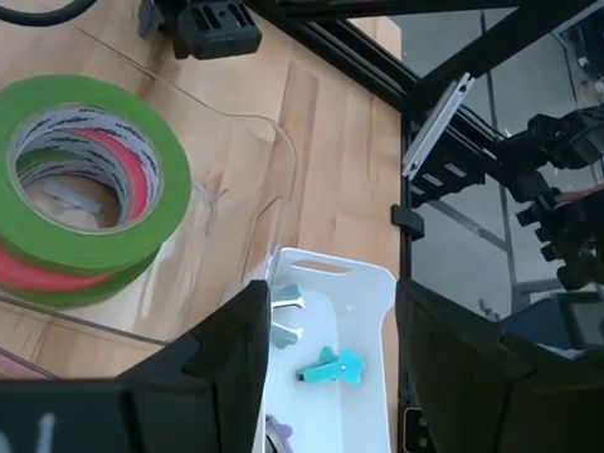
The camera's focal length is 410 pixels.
Operator: Does the spot at column 295, row 341 appear deeper in the image than the spot at column 525, row 108?
Robot: nope
Operator: The spot at column 349, row 349 further away than the spot at column 412, row 395?
Robot: nope
Operator: Compute the depth of the spot at column 77, row 83 in camera coordinates.
Robot: 9.7 inches
Operator: Identify the one closer to the camera: the spot at column 448, row 161 or the spot at column 342, row 23.
Robot: the spot at column 342, row 23
